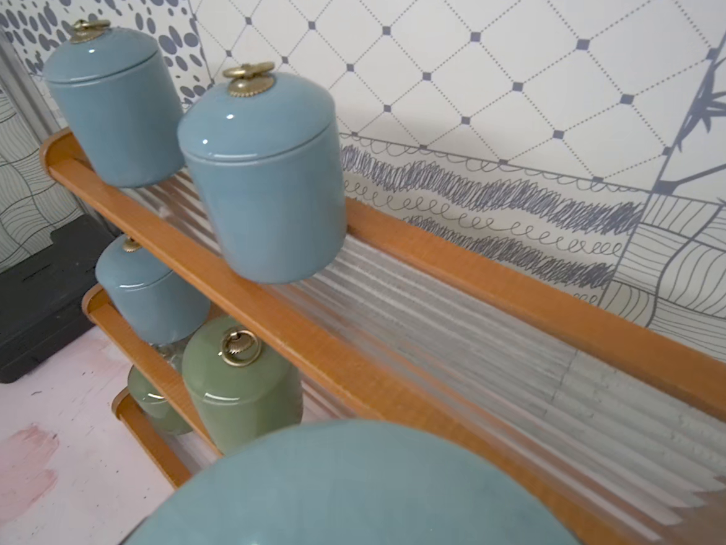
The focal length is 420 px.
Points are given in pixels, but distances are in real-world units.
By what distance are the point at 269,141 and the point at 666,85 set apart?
247mm

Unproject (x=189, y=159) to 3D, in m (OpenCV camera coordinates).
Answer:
(-0.077, -0.047, 0.183)

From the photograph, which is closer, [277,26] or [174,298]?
[174,298]

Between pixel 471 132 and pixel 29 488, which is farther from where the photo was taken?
pixel 29 488

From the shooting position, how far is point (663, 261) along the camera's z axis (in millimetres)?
334

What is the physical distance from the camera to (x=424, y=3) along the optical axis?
0.304 meters

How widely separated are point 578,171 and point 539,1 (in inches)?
4.40

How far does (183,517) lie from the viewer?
60 mm

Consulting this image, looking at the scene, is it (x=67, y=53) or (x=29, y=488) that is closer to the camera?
(x=67, y=53)

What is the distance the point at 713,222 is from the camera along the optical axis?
302 mm

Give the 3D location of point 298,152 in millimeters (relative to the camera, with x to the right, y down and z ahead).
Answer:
(-28, -48, 181)

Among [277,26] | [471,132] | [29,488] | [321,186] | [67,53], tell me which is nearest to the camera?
[321,186]

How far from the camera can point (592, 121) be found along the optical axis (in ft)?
0.983

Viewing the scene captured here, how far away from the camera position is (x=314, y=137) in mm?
183

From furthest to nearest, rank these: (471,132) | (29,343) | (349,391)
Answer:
1. (29,343)
2. (471,132)
3. (349,391)

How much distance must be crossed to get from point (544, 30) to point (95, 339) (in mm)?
638

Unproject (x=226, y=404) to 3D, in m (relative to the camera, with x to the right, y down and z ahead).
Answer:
(-0.084, 0.075, 0.246)

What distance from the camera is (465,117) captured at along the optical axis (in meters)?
0.338

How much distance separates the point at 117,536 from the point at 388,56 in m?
0.500

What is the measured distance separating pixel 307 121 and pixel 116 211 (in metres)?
0.177

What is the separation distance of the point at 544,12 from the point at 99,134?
29.5cm

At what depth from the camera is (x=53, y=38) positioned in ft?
1.722

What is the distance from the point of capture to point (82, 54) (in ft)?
0.839
